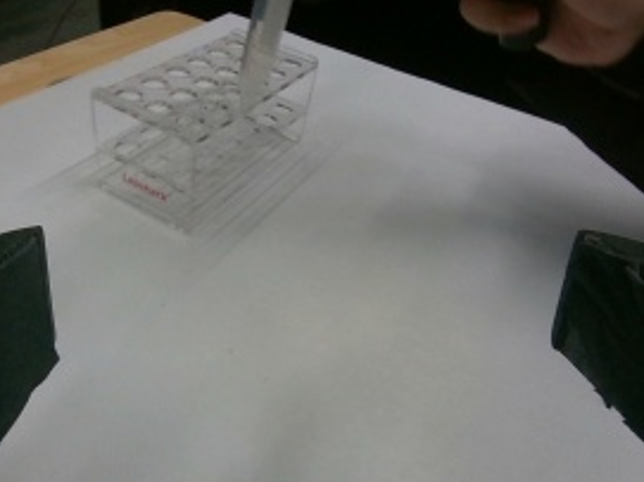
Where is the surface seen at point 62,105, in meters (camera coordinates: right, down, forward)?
(-0.219, -0.115, 0.409)

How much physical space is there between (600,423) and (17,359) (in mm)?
293

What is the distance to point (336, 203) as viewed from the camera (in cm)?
38.3

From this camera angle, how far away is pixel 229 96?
331 mm

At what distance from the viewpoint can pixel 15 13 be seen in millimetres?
1984

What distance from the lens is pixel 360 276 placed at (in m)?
0.329

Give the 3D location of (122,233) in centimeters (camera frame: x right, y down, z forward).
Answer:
(-12.6, -0.4, 31.3)

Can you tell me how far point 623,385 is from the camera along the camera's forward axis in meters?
0.080

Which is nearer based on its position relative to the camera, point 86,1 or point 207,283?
point 207,283

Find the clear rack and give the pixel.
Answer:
(210, 122)

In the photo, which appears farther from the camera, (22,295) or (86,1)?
(86,1)

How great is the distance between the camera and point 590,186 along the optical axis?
471mm

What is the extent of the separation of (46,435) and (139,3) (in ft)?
4.905

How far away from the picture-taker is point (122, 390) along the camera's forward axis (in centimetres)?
23.6

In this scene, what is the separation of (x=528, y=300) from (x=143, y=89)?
27.8 centimetres

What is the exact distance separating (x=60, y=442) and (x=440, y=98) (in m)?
0.478

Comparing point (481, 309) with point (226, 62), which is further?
point (226, 62)

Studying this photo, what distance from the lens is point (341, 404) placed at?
0.258 metres
